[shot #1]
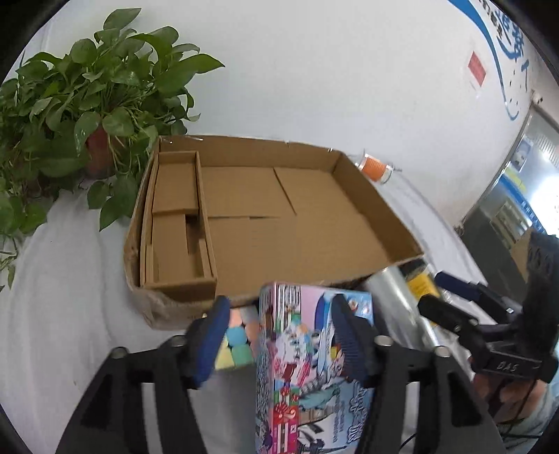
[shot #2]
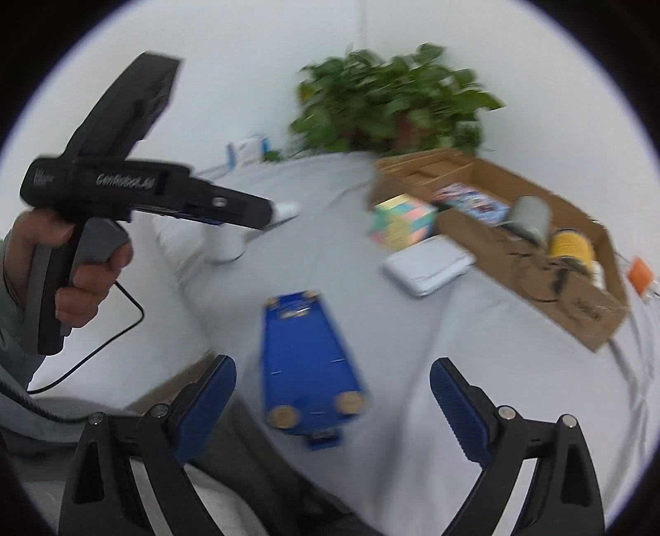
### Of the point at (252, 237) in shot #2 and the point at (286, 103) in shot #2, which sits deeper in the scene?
the point at (286, 103) in shot #2

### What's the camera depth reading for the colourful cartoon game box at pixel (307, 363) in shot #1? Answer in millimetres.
177 millimetres

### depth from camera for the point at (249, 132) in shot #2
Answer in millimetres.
606 millimetres

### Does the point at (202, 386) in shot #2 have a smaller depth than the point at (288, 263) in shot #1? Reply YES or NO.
YES

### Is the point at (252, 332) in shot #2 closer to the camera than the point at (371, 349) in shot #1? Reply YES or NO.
NO

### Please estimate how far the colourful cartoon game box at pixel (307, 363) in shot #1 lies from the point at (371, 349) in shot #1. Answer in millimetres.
126 millimetres

